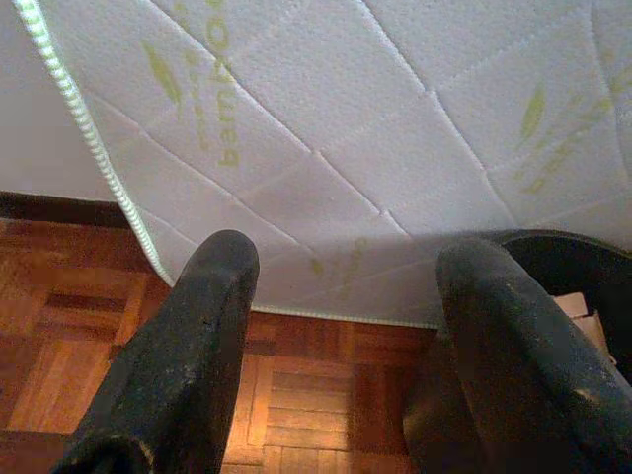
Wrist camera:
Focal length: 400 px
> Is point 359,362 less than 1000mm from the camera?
yes
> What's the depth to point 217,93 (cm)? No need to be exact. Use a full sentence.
Point 217,93 is at a depth of 30cm.
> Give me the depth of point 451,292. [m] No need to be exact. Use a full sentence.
The depth of point 451,292 is 0.09m.
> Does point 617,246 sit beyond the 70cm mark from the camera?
no
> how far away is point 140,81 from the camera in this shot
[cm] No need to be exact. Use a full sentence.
From the lens, point 140,81 is about 30cm away.
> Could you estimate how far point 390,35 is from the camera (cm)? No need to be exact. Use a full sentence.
The distance between the lens and point 390,35 is 26cm.
